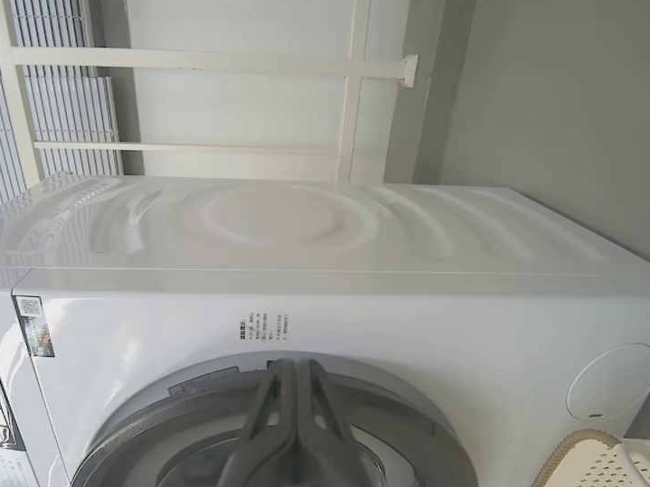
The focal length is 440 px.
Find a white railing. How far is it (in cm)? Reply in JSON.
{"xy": [354, 68], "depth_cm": 96.1}
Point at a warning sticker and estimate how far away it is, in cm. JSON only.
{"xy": [262, 325], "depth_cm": 40.4}
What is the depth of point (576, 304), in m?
0.407
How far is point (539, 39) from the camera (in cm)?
68.0
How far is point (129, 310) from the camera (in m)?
0.393
